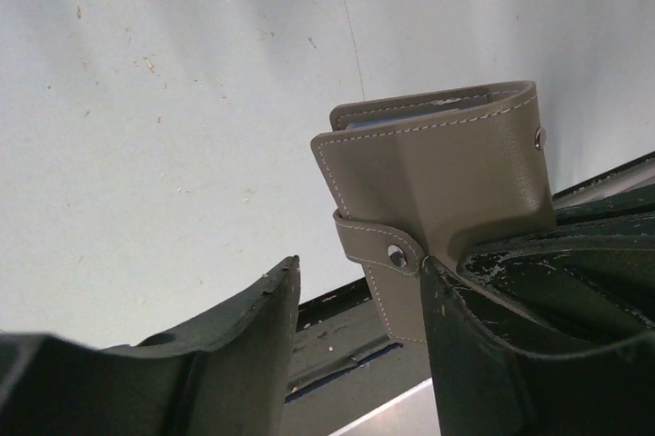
Input: Straight-line from the fingertips, is the grey-brown card holder seen at 438,173 further than 3 in away? (yes/no)
Output: no
Input: Is the gap between the gripper fingertips and the pale blue strip seen at 375,121 at most 4 in, measured in a straight line? (yes/no)
Output: yes
